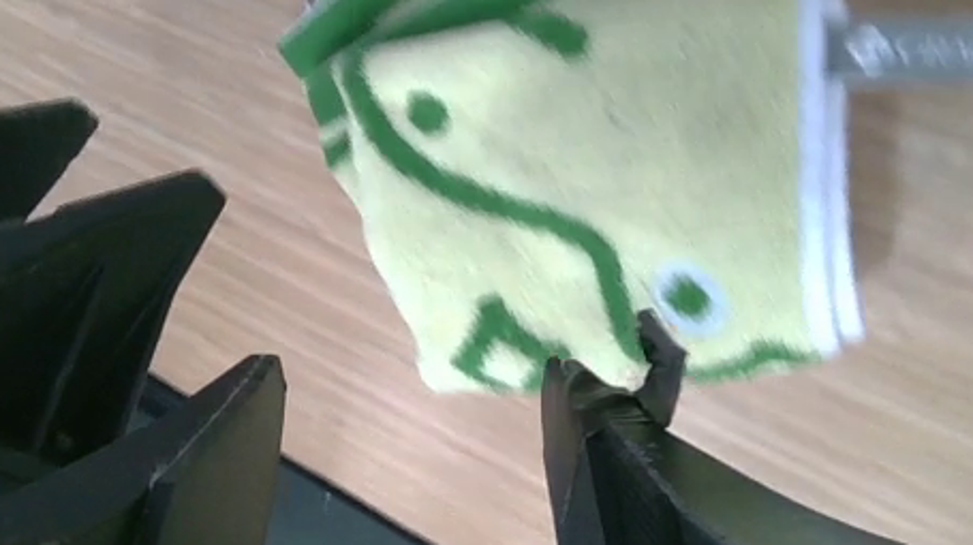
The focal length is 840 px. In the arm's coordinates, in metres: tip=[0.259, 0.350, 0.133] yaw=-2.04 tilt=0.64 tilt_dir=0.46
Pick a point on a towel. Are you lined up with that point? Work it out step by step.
Towel: pixel (580, 135)
Spot straight below the gripper: (574, 214)
Gap right in the picture ~ 0.000 m
Gap up in the picture ~ 0.020 m
Picture right, in the arm's axes = (cos(yaw), sin(yaw)) = (cos(-2.04), sin(-2.04)) = (-0.452, -0.892)
Picture up, in the arm's axes = (-sin(yaw), cos(yaw)) = (0.892, -0.452)
Move = gap right * picture right + gap up * picture up = 0.000 * (-0.452, -0.892) + 0.020 * (0.892, -0.452) = (0.018, -0.009) m
Goal = tip + move = (0.259, 0.350) + (0.018, -0.009) = (0.277, 0.341) m
Length of the move = sqrt(0.018**2 + (-0.009)**2) = 0.02012 m
Lined up (within 0.02 m)? 0.02012 >= 0.02, so no
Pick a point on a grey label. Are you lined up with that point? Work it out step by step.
Grey label: pixel (879, 50)
Spot straight below the gripper: (574, 214)
Gap right in the picture ~ 0.057 m
Gap up in the picture ~ 0.046 m
Picture right, in the arm's axes = (cos(yaw), sin(yaw)) = (cos(-2.04), sin(-2.04)) = (-0.452, -0.892)
Picture up, in the arm's axes = (-sin(yaw), cos(yaw)) = (0.892, -0.452)
Move = gap right * picture right + gap up * picture up = 0.057 * (-0.452, -0.892) + 0.046 * (0.892, -0.452) = (0.015, -0.072) m
Goal = tip + move = (0.259, 0.350) + (0.015, -0.072) = (0.274, 0.278) m
Length of the move = sqrt(0.015**2 + (-0.072)**2) = 0.074 m
Lined up (within 0.02 m)? 0.074 >= 0.02, so no
